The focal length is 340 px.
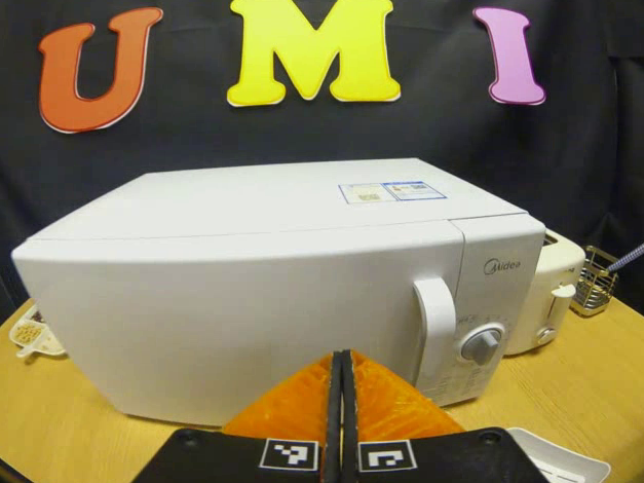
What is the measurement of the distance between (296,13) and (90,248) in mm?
630

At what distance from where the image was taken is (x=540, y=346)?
14.30 inches

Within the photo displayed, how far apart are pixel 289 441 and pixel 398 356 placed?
6.81 inches

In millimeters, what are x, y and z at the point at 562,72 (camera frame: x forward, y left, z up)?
(549, -596, 468)

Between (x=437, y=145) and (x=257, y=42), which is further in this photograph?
(x=437, y=145)

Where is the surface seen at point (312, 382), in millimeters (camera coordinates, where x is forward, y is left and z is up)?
(119, 5, -63)

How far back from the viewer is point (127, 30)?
1.460 feet

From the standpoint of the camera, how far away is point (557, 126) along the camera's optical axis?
1.989 ft

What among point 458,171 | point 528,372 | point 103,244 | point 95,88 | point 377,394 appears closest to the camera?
point 377,394

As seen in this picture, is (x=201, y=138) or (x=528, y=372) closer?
(x=528, y=372)

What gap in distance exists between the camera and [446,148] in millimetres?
650

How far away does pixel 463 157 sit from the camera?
65.7 cm

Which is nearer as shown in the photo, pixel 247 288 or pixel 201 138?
pixel 247 288

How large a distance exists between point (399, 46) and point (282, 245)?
630mm

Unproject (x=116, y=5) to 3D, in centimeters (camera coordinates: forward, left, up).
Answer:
(40.9, 45.9, 53.9)

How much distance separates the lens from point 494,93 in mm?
595

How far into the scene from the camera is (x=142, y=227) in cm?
20.7

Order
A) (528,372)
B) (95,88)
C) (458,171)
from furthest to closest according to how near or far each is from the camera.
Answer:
(458,171) → (95,88) → (528,372)

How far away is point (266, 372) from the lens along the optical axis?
8.89 inches

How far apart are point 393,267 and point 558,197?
2.483 feet

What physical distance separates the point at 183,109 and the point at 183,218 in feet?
1.47

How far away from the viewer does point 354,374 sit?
0.12 m

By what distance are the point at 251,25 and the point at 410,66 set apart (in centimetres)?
35.1
